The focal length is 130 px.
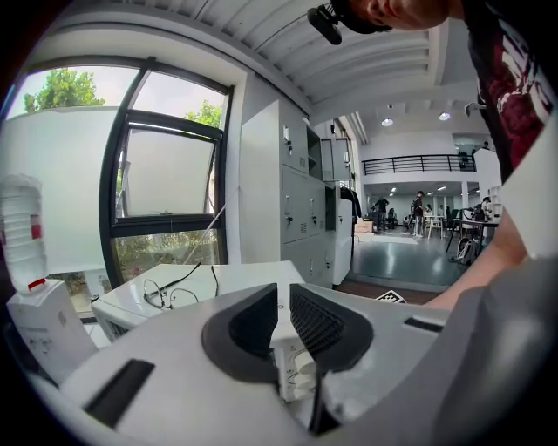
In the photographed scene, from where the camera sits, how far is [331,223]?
44.89 inches

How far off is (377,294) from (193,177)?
2.294 metres

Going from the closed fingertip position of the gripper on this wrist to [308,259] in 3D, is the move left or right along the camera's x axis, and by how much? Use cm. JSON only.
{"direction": "right", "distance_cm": 18.7}

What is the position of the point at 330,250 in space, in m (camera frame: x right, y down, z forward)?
(0.500, 0.308, 1.269)

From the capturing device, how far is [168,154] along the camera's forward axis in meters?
0.848

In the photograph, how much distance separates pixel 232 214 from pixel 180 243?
534 millimetres

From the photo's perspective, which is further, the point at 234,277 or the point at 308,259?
the point at 308,259

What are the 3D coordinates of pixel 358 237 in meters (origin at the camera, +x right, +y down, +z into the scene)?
(2.284, 0.512, 3.553)

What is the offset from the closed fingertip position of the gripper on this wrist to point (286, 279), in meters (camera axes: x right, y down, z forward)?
(0.003, 0.073, 0.157)

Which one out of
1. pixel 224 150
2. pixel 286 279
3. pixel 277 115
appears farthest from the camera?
pixel 224 150

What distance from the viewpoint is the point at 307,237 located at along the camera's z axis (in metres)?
0.905

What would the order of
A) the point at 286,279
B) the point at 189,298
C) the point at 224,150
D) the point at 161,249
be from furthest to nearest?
the point at 224,150 → the point at 161,249 → the point at 286,279 → the point at 189,298

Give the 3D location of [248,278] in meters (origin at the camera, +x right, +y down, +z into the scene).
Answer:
(-0.071, 0.127, 0.269)

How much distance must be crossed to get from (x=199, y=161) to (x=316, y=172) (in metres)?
1.111

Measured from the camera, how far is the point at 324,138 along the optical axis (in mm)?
1072

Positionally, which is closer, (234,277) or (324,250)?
(234,277)

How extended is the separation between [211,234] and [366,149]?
19.488 ft

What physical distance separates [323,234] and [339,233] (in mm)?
368

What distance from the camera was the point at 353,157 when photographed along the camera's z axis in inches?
178.02

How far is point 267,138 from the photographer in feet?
2.389

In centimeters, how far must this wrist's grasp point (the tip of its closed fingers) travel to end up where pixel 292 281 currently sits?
16.3

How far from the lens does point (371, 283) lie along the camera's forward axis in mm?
1385

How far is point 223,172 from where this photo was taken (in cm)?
109.8

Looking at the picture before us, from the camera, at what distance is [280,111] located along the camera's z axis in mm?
670

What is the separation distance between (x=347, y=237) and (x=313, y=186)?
0.959 m

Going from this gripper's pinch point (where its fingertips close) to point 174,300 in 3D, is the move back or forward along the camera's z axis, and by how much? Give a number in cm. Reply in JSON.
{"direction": "forward", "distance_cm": 5.4}

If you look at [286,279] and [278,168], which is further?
[278,168]
